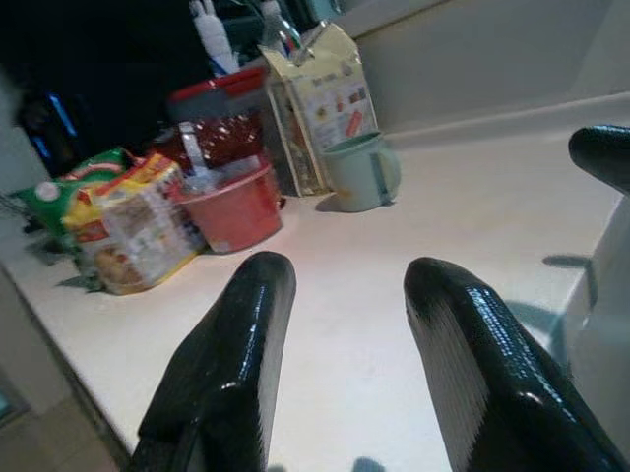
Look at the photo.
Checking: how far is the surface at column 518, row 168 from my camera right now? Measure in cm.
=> 44.8
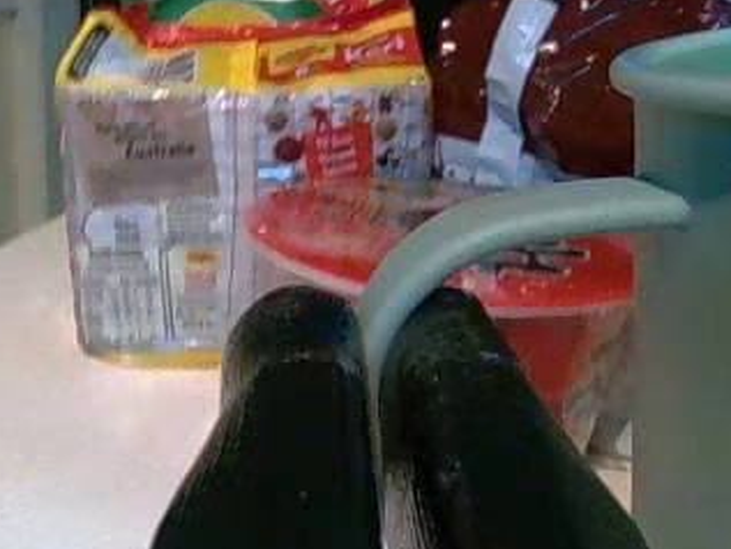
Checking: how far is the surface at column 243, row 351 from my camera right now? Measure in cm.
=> 8.6
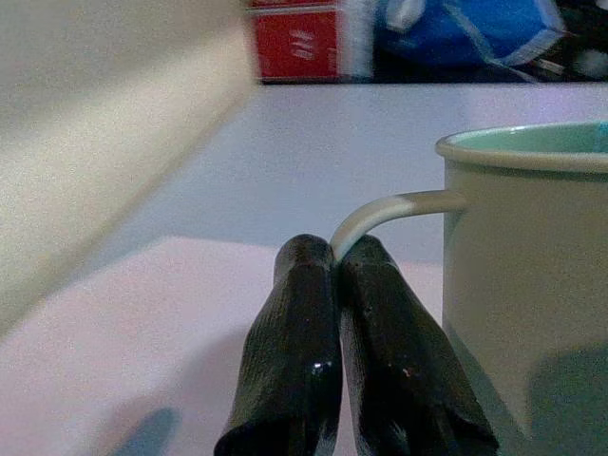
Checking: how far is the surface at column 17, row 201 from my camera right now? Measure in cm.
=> 28.3
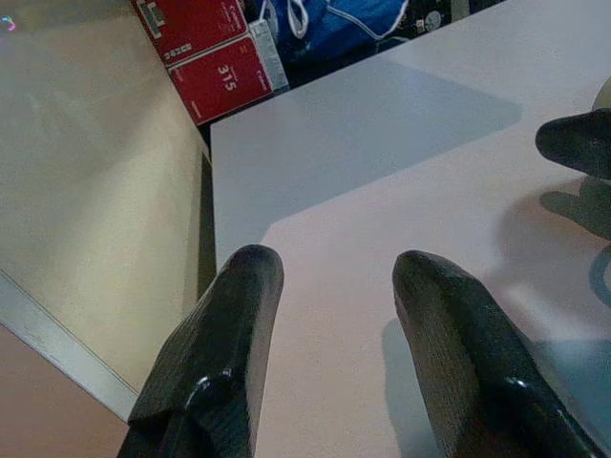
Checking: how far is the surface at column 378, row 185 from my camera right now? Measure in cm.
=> 33.1
